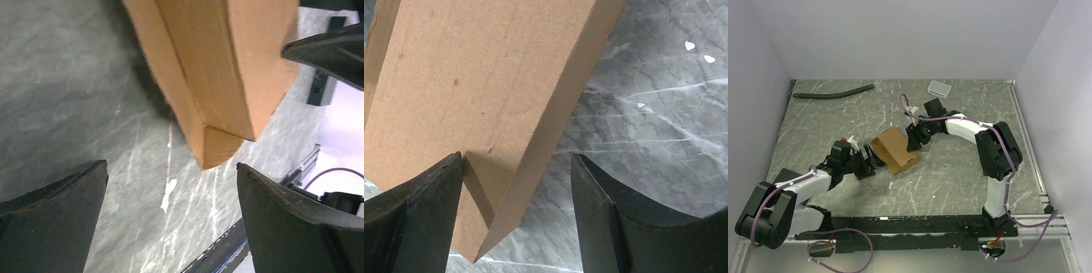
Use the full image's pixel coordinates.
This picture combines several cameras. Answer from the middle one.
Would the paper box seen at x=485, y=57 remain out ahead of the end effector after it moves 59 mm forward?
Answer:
no
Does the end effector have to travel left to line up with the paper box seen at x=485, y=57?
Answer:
yes
